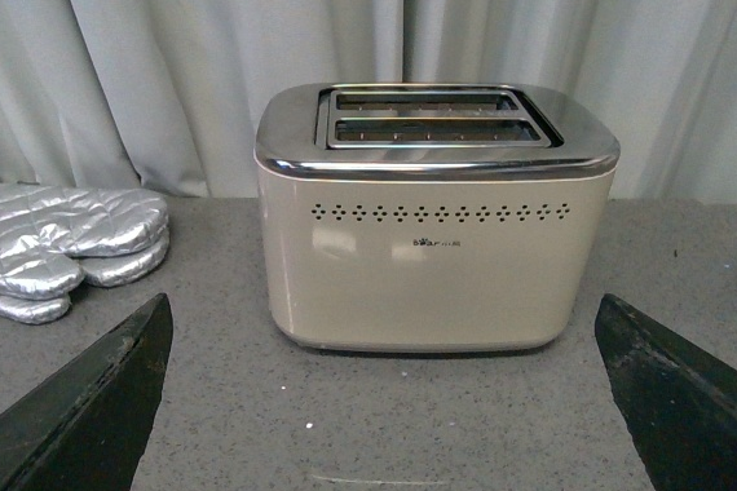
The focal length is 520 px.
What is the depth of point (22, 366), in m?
0.420
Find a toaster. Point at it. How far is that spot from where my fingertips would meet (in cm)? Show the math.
Where the fingertips would meet: pixel (372, 307), depth ≈ 10.0 cm
Toaster: pixel (432, 211), depth ≈ 33.5 cm
Forward = object depth − fingertip depth = 33.5 − 10.0 = 23.5 cm
Right of the fingertips ≈ 5.8 cm
Down from the fingertips ≈ -1.0 cm
Straight-line distance = √(forward² + right² + down²) = √(23.5² + 5.8² + (-1.0)²) = 24.2 cm
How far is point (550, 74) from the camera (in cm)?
55.9
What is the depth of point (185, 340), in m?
0.440
